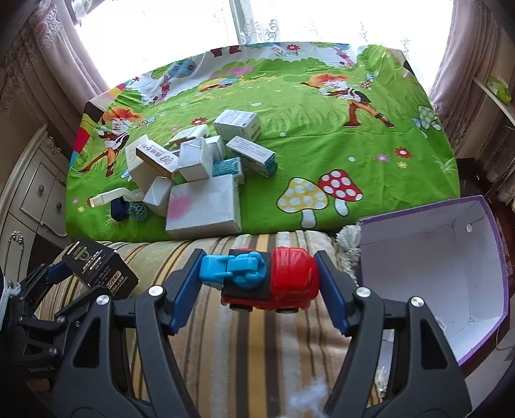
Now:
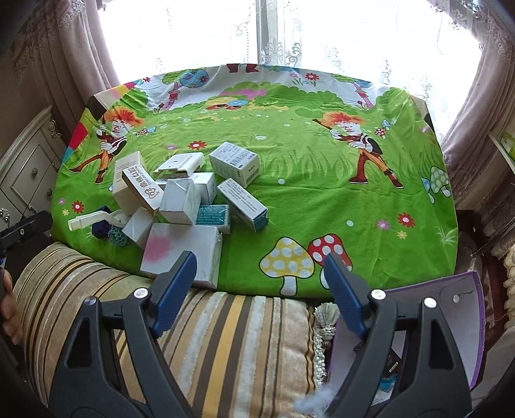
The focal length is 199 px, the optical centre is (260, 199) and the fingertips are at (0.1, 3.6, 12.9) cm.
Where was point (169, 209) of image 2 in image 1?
[187, 165]
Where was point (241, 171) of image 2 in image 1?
[246, 129]
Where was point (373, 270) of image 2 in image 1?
[382, 196]
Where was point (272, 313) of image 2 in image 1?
[297, 241]
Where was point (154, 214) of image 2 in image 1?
[172, 177]
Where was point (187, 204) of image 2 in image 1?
[203, 159]
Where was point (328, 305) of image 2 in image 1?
[350, 228]
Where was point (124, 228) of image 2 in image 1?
[144, 199]
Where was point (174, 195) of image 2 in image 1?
[190, 153]
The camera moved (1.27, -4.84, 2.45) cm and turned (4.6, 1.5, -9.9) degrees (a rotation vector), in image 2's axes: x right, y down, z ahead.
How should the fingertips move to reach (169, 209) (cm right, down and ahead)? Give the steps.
Match in image 1: (187, 165)
Lens distortion: too large to triangulate
Depth ≈ 19.8 cm
Right of the camera ≈ -9.9 cm
Down from the camera ≈ 1.1 cm
Offset = (right, down, depth) - fingertips = (-9.9, 1.1, 19.8) - (0.1, 3.6, 12.9) = (-10.0, -2.5, 6.9) cm
Between the fingers? no
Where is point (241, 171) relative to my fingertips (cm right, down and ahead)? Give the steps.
Match in image 1: (246, 129)
Lens distortion: too large to triangulate
Depth ≈ 26.9 cm
Right of the camera = (x - centre x) * depth / focal length = (241 - 260) * 26.9 / 199 = -2.6 cm
Down from the camera = (y - centre y) * depth / focal length = (171 - 199) * 26.9 / 199 = -3.8 cm
Offset = (right, down, depth) - fingertips = (-2.6, -3.8, 26.9) - (0.1, 3.6, 12.9) = (-2.7, -7.4, 14.0) cm
Between the fingers? no
